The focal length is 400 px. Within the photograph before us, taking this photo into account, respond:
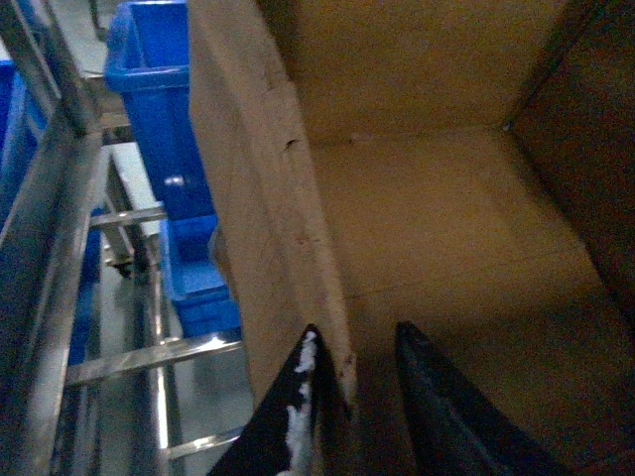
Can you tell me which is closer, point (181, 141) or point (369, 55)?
point (369, 55)

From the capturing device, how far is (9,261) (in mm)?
358

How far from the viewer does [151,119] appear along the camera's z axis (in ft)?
1.25

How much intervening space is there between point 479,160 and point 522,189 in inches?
1.80

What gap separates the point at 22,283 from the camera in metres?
0.37

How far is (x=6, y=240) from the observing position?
0.36m

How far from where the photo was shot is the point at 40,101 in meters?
0.59

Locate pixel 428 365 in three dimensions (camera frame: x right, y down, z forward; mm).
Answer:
(20, 23, 80)

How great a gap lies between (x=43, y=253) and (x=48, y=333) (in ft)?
0.35

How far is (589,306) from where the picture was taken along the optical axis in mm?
304

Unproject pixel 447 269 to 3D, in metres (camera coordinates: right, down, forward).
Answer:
(0.091, 0.016, 0.303)

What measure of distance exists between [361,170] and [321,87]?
7.6cm

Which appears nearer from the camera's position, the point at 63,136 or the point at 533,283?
the point at 533,283

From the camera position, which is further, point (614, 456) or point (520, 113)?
point (520, 113)

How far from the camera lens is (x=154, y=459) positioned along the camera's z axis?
688 mm

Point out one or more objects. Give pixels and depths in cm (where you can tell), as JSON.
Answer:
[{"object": "blue crate", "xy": [163, 89], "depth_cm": 36.2}, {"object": "brown cardboard box", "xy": [437, 227], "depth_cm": 32.0}, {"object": "shelf", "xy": [119, 356]}]

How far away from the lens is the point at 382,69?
0.30 m

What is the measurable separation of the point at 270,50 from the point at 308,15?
0.18m
